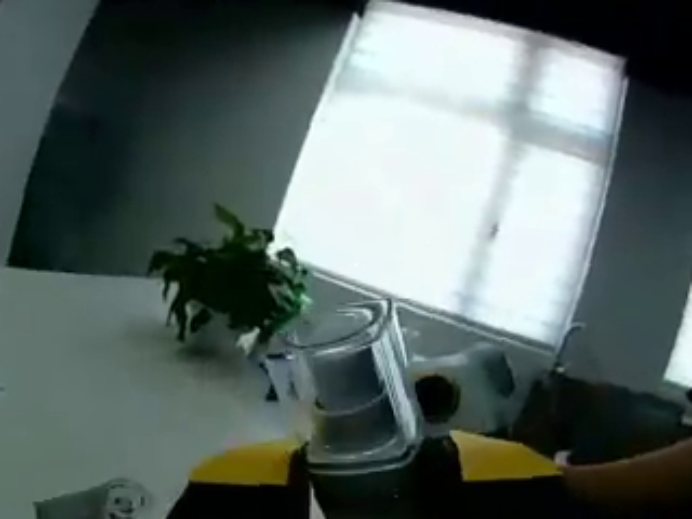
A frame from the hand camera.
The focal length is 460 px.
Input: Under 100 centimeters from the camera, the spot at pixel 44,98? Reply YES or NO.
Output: NO
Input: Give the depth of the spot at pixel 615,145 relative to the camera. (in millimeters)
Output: 2210 millimeters
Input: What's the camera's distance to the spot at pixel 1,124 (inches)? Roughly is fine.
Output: 86 inches
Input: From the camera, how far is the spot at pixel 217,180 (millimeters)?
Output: 2900 millimeters
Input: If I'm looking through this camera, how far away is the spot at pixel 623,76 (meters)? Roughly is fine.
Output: 2.22 meters
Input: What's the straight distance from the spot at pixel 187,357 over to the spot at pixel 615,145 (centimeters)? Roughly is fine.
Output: 240 centimeters
